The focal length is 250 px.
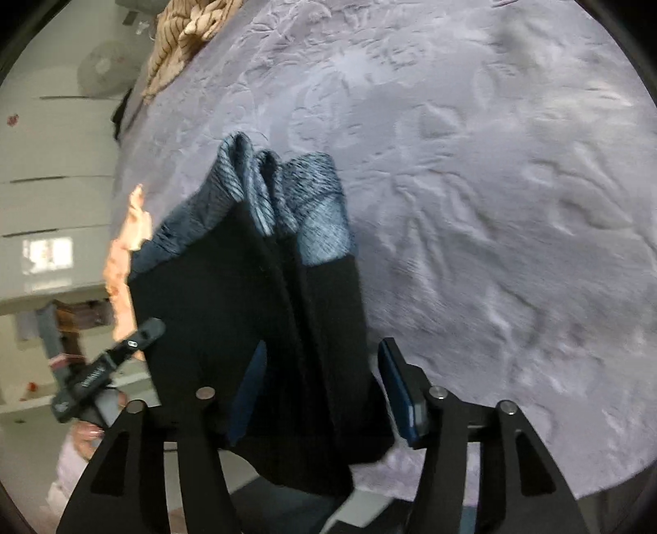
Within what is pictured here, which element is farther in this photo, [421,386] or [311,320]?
[311,320]

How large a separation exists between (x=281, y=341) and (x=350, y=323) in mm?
32

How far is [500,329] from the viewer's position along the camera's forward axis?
0.283ft

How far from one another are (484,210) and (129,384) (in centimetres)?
174.3

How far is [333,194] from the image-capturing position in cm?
11.5

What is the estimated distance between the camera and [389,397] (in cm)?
9.2

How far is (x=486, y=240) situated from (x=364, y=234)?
0.196 ft

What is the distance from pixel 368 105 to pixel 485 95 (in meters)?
0.069

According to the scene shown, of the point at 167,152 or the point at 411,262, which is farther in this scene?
the point at 167,152

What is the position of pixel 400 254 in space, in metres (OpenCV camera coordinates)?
(0.035, -0.011, 0.110)

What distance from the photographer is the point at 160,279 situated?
20.1 cm

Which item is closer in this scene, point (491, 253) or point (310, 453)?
point (491, 253)

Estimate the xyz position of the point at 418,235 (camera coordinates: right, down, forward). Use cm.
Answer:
(4.1, -1.9, 10.3)

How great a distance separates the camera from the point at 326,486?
10.0cm

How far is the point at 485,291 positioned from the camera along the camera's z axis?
0.286ft

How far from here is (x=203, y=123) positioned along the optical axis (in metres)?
0.228

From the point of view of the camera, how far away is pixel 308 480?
0.341ft
